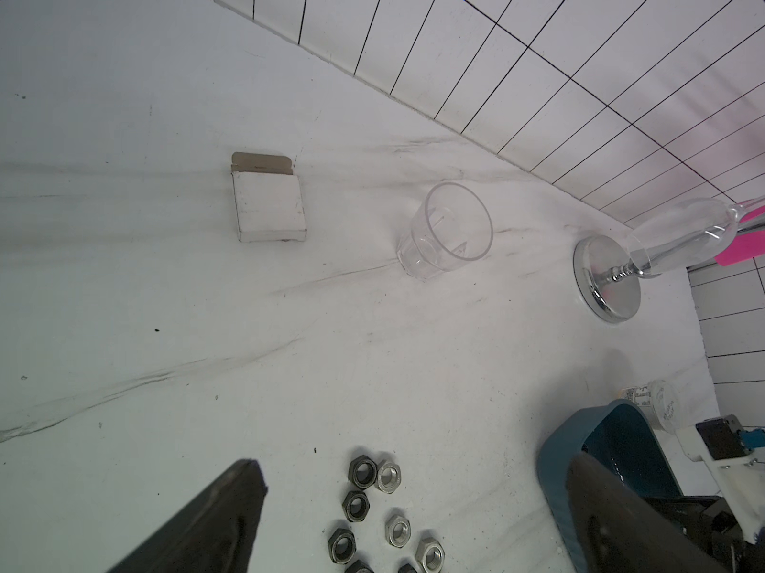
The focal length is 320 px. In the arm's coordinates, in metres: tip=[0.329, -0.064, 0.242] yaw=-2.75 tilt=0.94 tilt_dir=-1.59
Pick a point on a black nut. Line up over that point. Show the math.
Black nut: pixel (355, 504)
Going straight down, the gripper lands at: (279, 436)
Gap right in the image ≈ 0.073 m
Gap up in the image ≈ -0.054 m
Image right, in the arm's axes = (cos(yaw), sin(yaw)) = (cos(-2.75), sin(-2.75)) = (-0.924, -0.382)
Image up, in the arm's axes = (-sin(yaw), cos(yaw)) = (0.382, -0.924)
Move = gap right × image right + gap up × image up = 0.073 × (-0.924, -0.382) + (-0.054) × (0.382, -0.924) = (-0.088, 0.022) m
New position = tip + move = (0.329, -0.064) + (-0.088, 0.022) = (0.241, -0.042) m
Distance to move = √((-0.088)² + 0.022²) = 0.091 m
Already lined up (within 0.02 m)? 0.091 ≥ 0.02, so no
